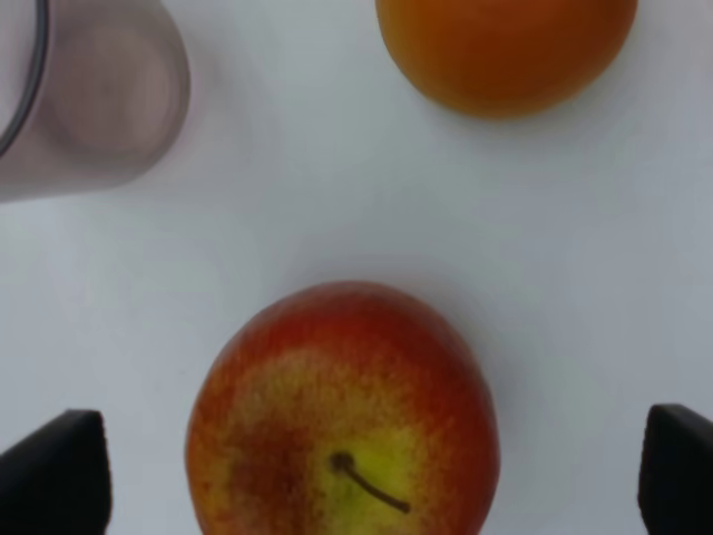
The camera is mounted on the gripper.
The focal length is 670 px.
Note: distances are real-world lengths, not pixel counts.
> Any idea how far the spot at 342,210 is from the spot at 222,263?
Estimated: 42 millimeters.
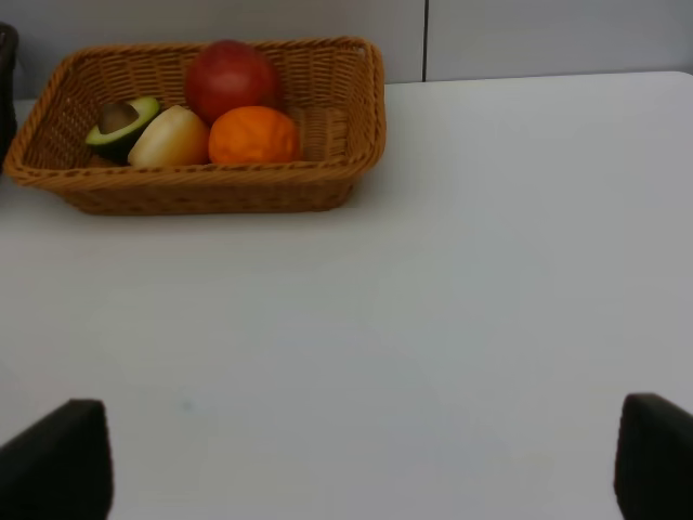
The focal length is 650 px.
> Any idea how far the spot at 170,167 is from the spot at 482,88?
Estimated: 333 millimeters.
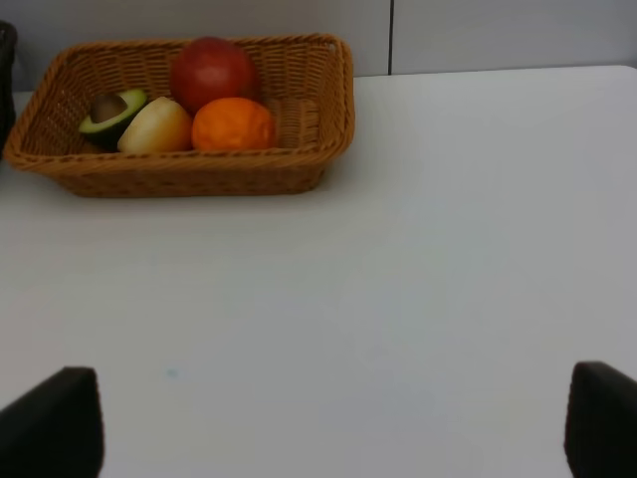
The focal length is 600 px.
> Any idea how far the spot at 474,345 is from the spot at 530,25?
Estimated: 376 millimeters.
